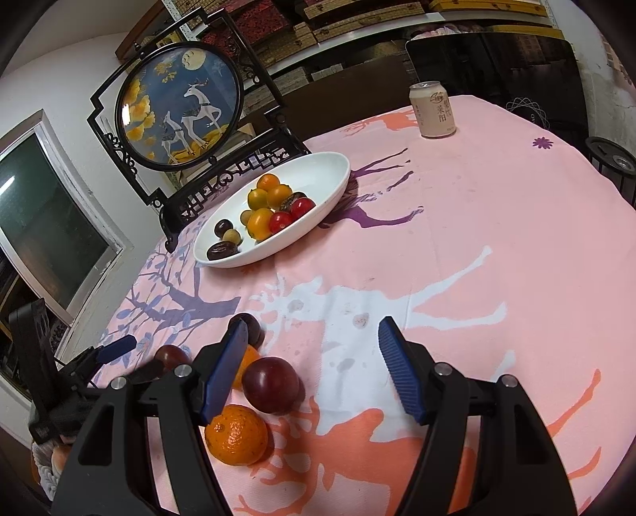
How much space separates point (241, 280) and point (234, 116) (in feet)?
1.25

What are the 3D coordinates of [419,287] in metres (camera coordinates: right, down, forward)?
(0.077, 0.021, 0.169)

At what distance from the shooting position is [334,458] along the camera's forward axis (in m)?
0.11

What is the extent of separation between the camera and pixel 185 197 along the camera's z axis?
1.692ft

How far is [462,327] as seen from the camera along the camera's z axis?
0.13m

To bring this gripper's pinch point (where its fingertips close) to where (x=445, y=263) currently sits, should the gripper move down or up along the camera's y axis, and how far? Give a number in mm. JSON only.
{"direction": "up", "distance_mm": 33}

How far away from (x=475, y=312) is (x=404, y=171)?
8.30 inches

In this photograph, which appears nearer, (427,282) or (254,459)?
(254,459)

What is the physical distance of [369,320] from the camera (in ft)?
0.56

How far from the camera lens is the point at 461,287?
0.494ft

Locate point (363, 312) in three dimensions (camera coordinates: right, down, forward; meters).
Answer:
(0.036, 0.040, 0.178)

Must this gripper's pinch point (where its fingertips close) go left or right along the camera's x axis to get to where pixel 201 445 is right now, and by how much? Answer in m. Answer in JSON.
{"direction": "left", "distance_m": 0.032}

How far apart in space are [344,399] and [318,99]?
1202 mm

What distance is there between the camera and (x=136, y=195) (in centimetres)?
115.6

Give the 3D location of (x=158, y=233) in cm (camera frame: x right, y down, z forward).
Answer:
(-96.9, -16.0, 129.1)

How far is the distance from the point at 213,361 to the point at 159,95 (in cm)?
56.6

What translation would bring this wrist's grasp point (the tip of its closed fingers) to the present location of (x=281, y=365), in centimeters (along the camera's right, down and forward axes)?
(-2.2, 3.1, 1.5)

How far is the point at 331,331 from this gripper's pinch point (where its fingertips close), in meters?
0.05

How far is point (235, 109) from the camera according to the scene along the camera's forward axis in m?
0.43

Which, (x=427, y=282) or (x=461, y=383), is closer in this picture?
(x=461, y=383)

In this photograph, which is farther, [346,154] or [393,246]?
[346,154]

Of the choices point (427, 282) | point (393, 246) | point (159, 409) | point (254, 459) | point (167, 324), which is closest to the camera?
point (159, 409)

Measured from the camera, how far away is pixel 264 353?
7.53 inches

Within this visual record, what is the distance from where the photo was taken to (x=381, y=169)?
31.5cm

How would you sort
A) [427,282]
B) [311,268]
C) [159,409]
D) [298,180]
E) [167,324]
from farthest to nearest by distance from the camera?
[298,180] → [167,324] → [311,268] → [427,282] → [159,409]

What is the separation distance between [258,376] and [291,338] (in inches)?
2.20

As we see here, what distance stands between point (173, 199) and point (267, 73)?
360 millimetres
